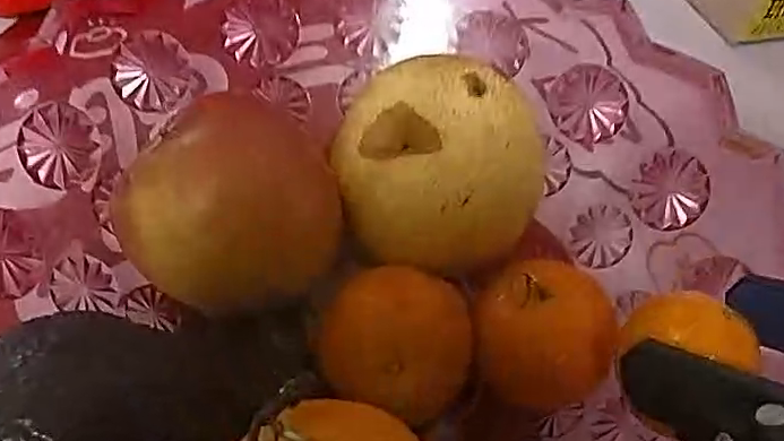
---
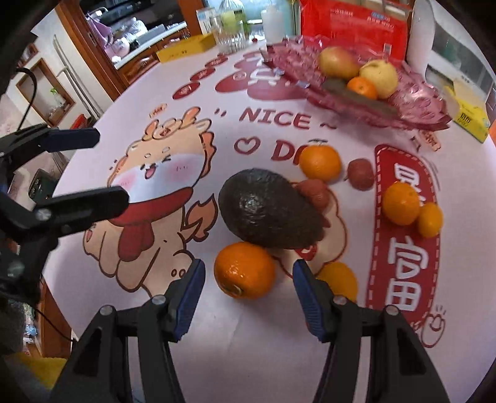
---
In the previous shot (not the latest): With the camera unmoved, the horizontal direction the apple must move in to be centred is right.
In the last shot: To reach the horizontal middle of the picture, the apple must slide left.
